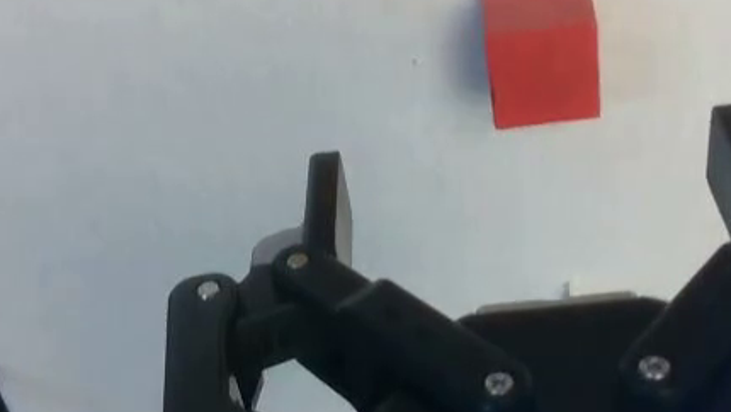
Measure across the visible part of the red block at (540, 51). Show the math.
Actual size ≈ 4.7 cm
Opposite edges: (488, 58), (596, 45)
Size in pixels = √((596 − 488)² + (58 − 45)²) = 109 px
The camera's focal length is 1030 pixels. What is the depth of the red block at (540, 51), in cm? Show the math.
Depth = focal length × actual size / size in pixels = 1030 × 4.7 / 109 = 44.4 cm
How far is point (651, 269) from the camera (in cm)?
58.9
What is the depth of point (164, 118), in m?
0.548
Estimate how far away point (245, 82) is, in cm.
53.1
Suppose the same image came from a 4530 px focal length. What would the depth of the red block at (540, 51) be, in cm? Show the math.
Depth = focal length × actual size / size in pixels = 4530 × 4.7 / 109 = 195.3 cm
